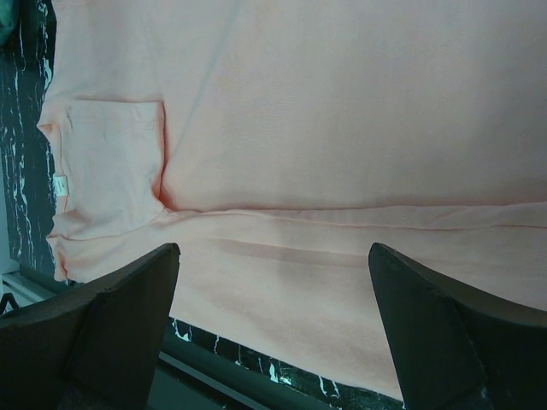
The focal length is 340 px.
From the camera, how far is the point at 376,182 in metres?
0.182

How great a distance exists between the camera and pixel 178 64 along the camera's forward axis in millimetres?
274

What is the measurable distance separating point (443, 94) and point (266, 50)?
0.383ft

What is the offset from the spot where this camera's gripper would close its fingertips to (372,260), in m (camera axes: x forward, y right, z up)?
(-0.003, 0.044, -0.004)

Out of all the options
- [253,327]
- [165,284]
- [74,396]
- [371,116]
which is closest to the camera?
[74,396]

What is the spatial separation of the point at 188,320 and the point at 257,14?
0.812ft

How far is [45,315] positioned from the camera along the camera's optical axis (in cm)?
7.2

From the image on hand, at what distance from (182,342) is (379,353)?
0.199 metres

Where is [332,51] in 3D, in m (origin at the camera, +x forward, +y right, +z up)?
(0.192, 0.032, 0.090)

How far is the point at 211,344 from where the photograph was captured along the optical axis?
28.1 cm

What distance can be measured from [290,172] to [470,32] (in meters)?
0.117

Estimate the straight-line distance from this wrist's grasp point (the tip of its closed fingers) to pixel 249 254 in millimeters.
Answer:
91

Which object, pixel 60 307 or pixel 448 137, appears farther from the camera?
pixel 448 137

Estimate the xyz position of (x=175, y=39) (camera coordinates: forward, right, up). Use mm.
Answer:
(275, -84, 140)

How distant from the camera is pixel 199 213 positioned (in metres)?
0.264

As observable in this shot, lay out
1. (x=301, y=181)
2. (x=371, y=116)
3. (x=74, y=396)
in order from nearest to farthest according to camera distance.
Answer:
(x=74, y=396) → (x=371, y=116) → (x=301, y=181)

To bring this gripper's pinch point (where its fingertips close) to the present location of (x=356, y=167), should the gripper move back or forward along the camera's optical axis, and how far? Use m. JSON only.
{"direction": "forward", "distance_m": 0.039}

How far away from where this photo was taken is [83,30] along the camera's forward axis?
369mm

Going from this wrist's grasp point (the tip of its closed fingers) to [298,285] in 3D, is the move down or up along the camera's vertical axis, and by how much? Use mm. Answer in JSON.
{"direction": "down", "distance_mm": 31}

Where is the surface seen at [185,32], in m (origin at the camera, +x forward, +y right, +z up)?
(0.266, -0.073, 0.141)

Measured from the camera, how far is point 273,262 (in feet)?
0.746

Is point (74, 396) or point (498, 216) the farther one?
point (498, 216)

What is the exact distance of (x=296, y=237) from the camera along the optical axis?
21.4 cm

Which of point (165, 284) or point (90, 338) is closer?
point (90, 338)

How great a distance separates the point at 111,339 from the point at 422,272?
93mm

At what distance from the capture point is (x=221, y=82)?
246 millimetres

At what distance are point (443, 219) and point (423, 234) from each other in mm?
12
